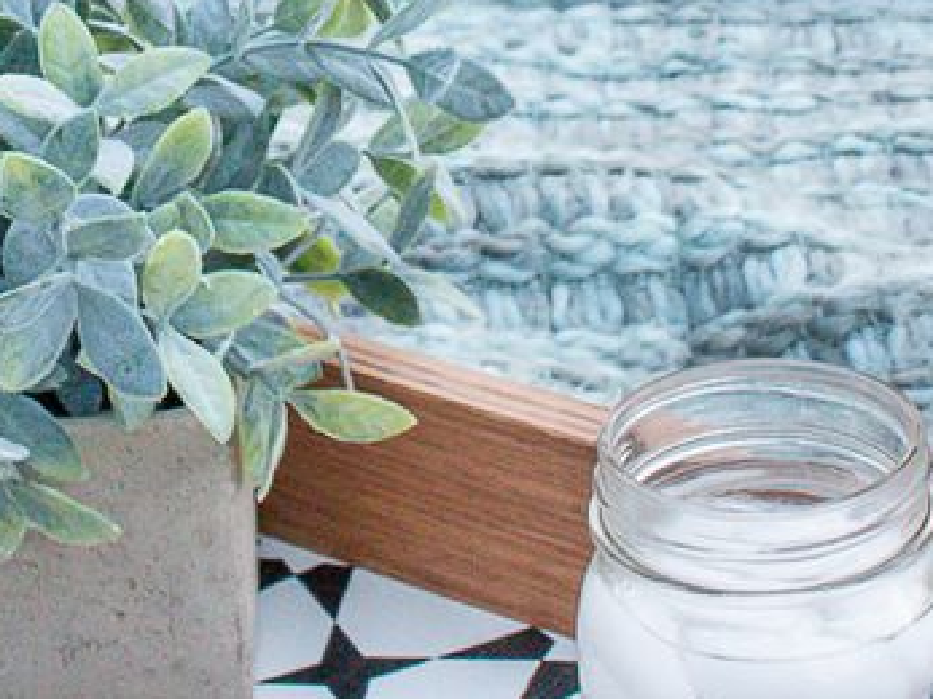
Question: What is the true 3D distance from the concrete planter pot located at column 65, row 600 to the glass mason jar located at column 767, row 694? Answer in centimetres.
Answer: 18.4 centimeters

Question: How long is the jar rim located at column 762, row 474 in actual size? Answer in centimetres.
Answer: 7.2 centimeters

